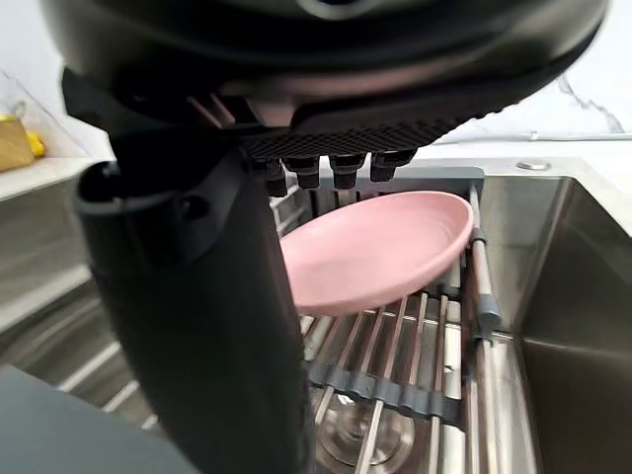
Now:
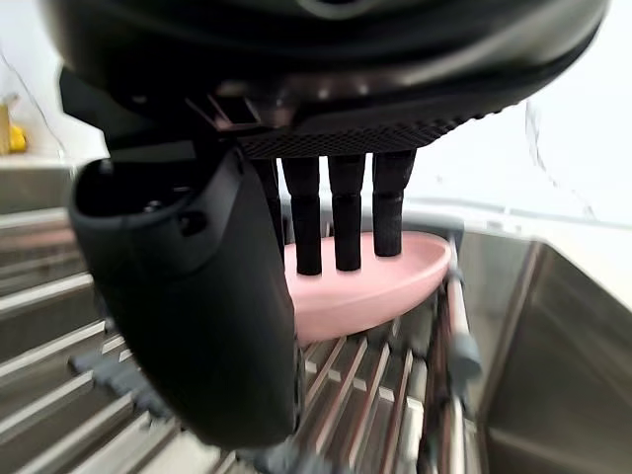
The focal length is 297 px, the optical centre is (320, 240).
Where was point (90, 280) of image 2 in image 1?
hidden
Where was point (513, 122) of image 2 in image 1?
hidden
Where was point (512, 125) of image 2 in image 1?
hidden
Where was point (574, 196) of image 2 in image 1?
[596, 115]
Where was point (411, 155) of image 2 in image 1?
on the gripper
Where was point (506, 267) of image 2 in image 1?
[533, 204]
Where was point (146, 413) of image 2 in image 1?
hidden
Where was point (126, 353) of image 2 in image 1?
hidden
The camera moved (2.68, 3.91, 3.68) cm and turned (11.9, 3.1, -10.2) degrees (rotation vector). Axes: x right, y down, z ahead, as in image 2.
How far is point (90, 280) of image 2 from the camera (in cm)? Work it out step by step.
Match in image 1: hidden, so can't triangulate
Depth: about 24.9 cm
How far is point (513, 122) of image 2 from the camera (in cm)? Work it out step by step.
Match in image 1: hidden, so can't triangulate
Depth: about 36.2 cm
